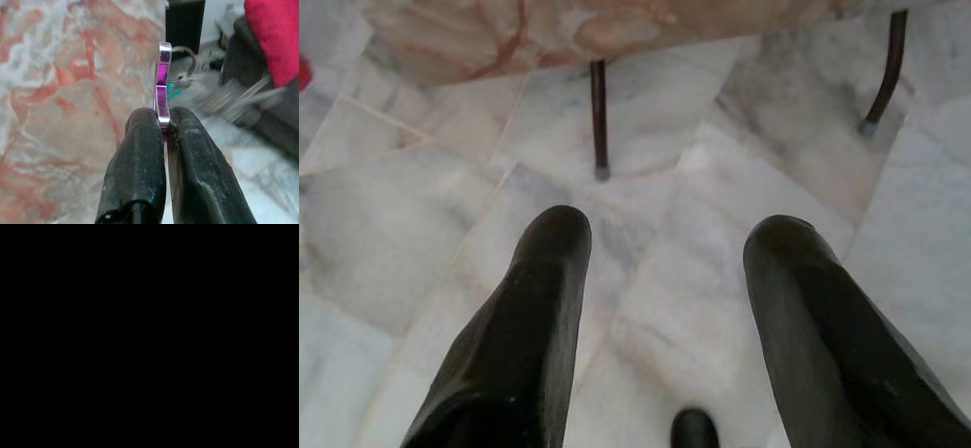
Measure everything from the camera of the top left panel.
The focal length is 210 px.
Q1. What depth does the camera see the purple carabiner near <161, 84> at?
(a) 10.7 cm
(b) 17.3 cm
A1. a

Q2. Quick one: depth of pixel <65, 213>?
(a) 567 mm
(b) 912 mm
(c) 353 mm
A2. a

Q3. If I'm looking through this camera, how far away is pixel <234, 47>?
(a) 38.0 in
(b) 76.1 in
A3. a

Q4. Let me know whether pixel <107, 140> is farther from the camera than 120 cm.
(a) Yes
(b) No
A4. b

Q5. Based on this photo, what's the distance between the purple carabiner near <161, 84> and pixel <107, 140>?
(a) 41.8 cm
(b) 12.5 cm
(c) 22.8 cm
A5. a

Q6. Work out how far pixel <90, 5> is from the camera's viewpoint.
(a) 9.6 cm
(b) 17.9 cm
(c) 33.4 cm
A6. c

